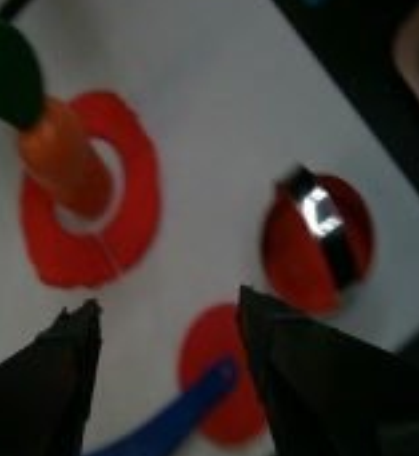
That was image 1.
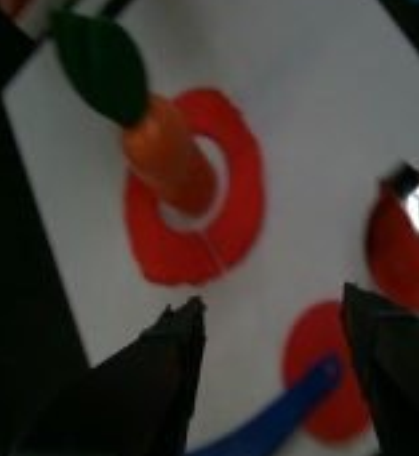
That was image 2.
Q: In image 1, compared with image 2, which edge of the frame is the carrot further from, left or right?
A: right
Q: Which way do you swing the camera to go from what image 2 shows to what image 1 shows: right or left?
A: right
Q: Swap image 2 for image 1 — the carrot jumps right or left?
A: left
